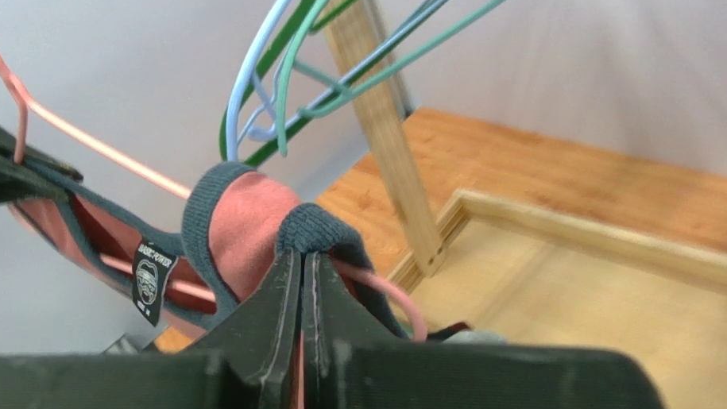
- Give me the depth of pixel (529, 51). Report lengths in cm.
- I'd say 81.8cm.
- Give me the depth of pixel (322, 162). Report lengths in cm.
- I'd say 104.8cm.
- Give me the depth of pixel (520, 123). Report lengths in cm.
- I'd say 93.5cm.
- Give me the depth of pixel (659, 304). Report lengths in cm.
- I'd say 62.3cm.
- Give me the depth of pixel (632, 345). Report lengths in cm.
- I'd say 59.9cm.
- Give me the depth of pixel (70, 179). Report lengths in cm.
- I'd say 32.4cm.
